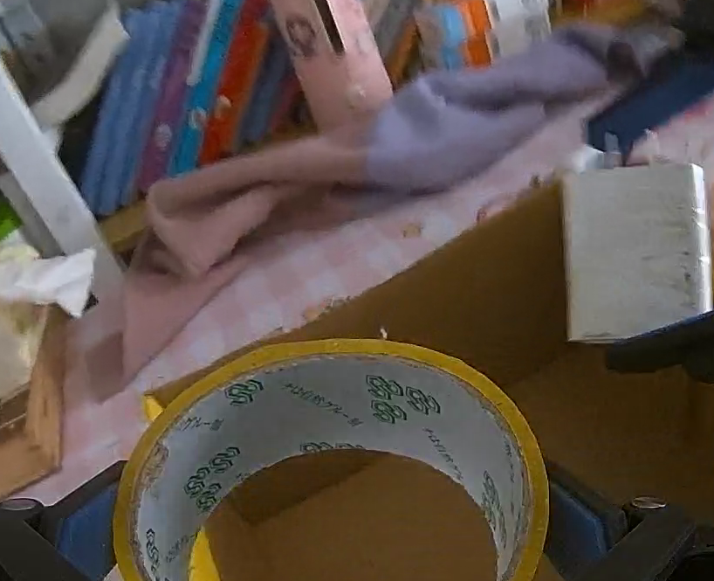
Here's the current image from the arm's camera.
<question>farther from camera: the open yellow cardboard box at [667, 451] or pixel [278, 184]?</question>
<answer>pixel [278, 184]</answer>
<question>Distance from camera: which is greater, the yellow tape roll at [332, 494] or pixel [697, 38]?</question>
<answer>yellow tape roll at [332, 494]</answer>
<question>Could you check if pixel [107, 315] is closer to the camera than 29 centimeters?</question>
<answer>no</answer>
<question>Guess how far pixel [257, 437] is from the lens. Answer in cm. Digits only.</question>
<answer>16.0</answer>
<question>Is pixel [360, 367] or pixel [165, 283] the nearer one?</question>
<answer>pixel [360, 367]</answer>
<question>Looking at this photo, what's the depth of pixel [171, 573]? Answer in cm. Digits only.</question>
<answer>13.1</answer>
